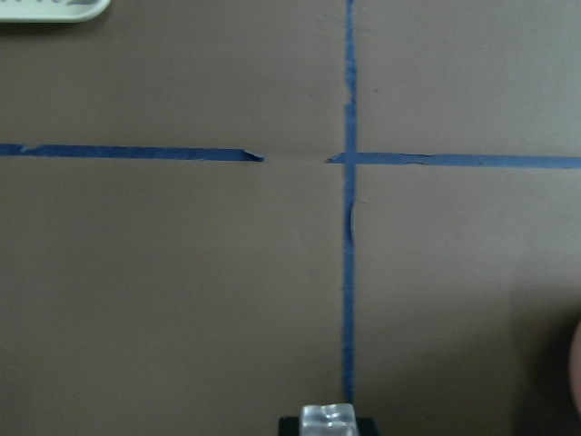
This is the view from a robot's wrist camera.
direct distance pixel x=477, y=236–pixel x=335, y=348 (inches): 6.2
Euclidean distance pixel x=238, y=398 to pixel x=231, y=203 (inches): 6.6
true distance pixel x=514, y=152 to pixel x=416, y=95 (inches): 3.9
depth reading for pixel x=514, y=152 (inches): 14.4
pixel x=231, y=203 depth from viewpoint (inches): 13.9
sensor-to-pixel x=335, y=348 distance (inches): 14.3
